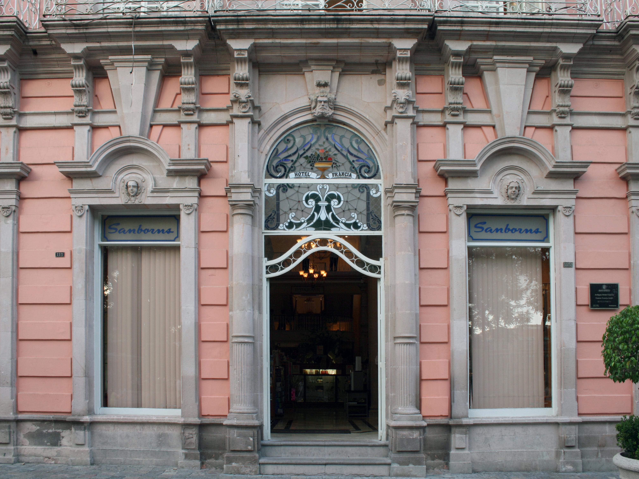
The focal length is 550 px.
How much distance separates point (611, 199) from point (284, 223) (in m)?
5.35

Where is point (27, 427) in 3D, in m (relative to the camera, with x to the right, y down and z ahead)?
(-4.60, 2.96, 8.59)

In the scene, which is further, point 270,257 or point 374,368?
point 374,368

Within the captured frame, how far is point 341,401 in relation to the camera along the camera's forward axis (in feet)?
42.1

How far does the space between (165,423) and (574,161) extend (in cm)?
758

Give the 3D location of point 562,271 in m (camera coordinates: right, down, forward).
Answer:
(3.86, 0.51, 8.68)

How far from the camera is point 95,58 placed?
29.3 feet

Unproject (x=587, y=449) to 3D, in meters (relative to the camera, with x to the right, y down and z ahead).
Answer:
(4.15, 3.27, 8.48)

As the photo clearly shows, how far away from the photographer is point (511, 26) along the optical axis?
8669 millimetres

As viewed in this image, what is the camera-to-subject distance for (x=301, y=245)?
8968 millimetres

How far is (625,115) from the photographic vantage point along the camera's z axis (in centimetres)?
909

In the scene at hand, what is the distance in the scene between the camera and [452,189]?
8675 millimetres

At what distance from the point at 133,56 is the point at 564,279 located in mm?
7779

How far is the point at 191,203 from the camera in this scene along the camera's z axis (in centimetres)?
867

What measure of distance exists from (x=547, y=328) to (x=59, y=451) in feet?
26.3

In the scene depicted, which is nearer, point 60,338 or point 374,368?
point 60,338

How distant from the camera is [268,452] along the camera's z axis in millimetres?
8475

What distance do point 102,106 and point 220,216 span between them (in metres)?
2.77

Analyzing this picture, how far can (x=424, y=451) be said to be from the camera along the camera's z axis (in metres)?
8.29

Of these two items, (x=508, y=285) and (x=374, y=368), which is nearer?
(x=508, y=285)

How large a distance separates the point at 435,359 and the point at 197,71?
603 cm
